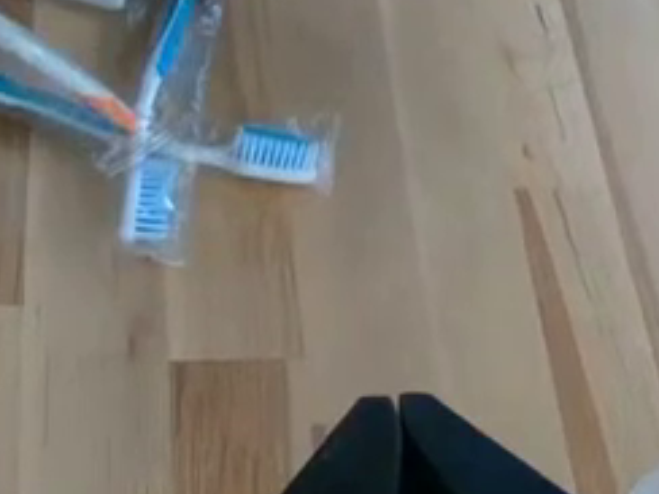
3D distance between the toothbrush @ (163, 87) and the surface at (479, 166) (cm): 12.3
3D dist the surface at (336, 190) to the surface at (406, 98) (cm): 5.4
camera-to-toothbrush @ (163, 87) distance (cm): 31.5
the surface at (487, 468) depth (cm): 8.1
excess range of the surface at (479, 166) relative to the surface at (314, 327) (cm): 4.9
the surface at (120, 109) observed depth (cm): 29.4
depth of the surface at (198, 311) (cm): 28.3
